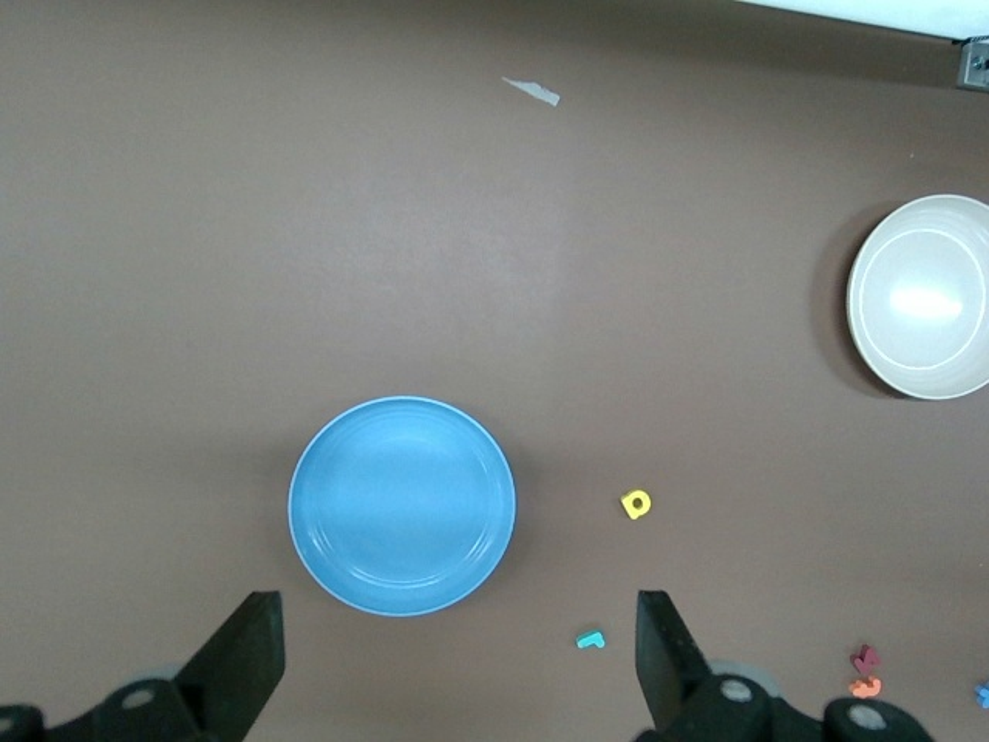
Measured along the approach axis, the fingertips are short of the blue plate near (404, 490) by three hundred seventy-nine millimetres.
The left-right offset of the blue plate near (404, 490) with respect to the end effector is seventy-eight millimetres to the left.
